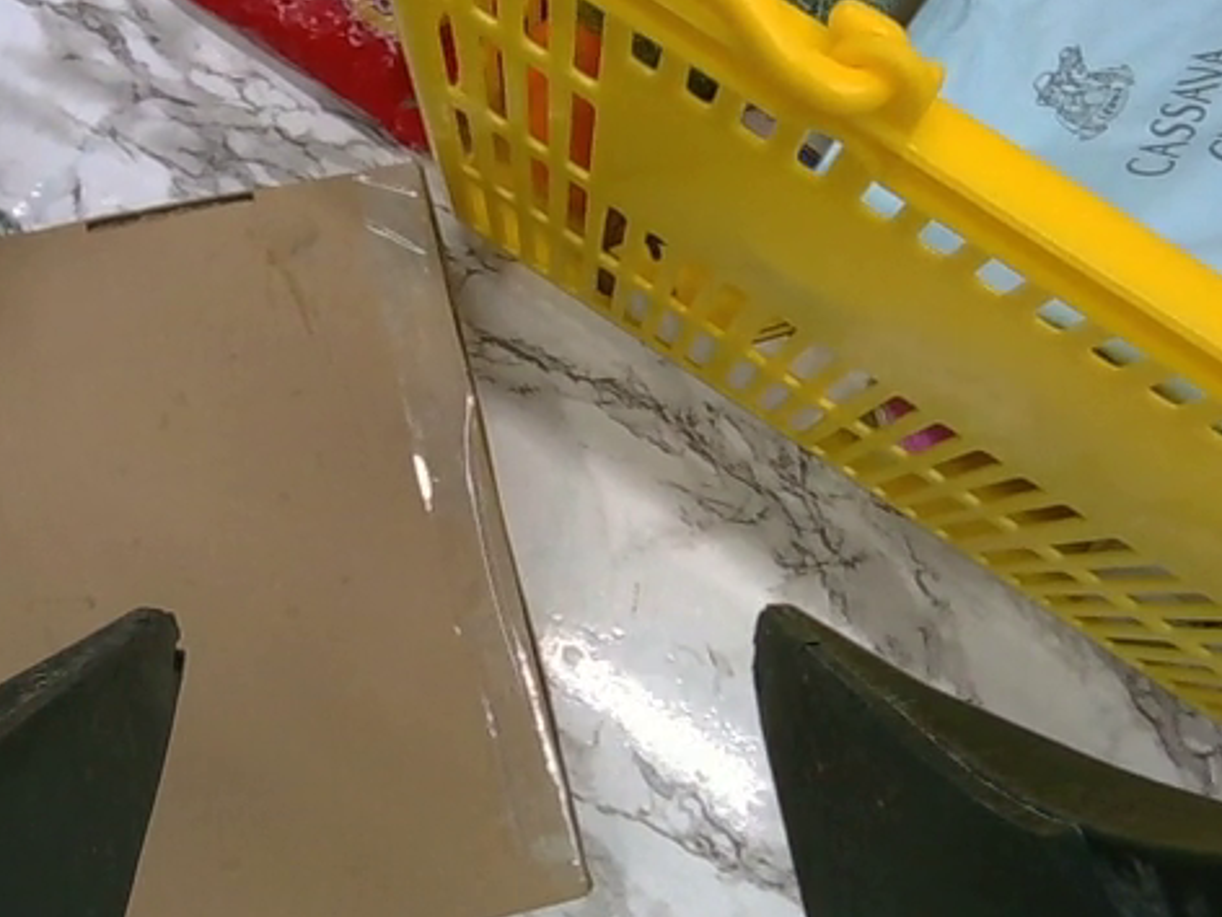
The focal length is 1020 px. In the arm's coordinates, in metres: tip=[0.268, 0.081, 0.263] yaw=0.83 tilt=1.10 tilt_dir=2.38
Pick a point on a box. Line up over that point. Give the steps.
Box: pixel (205, 413)
Going straight down, the gripper lands at: (459, 688)
Error right in the image ~ -0.086 m
Error up in the image ~ 0.093 m
Image right, in the arm's axes = (cos(yaw), sin(yaw)) = (cos(0.83), sin(0.83)) = (0.675, 0.738)
Image up, in the arm's axes = (-sin(yaw), cos(yaw)) = (-0.738, 0.675)
Move = error right * image right + error up * image up = -0.086 * (0.675, 0.738) + 0.093 * (-0.738, 0.675) = (-0.127, -0.001) m
Target = tip + move = (0.268, 0.081) + (-0.127, -0.001) = (0.141, 0.080) m
Distance to move = sqrt((-0.127)**2 + (-0.001)**2) = 0.127 m
Lined up to begin with (within 0.02 m)? 0.127 >= 0.02, so no
